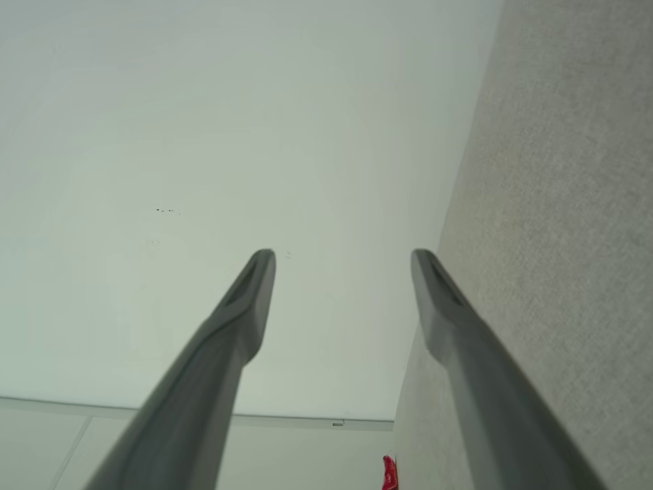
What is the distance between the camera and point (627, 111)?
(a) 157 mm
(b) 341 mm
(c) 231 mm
(a)
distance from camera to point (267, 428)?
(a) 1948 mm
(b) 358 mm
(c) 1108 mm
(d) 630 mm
(c)
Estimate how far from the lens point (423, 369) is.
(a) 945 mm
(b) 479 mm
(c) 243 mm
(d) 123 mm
(b)
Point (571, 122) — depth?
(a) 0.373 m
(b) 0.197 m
(b)
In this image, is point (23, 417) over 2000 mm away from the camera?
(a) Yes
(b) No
(b)
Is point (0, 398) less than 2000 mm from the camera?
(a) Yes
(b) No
(a)
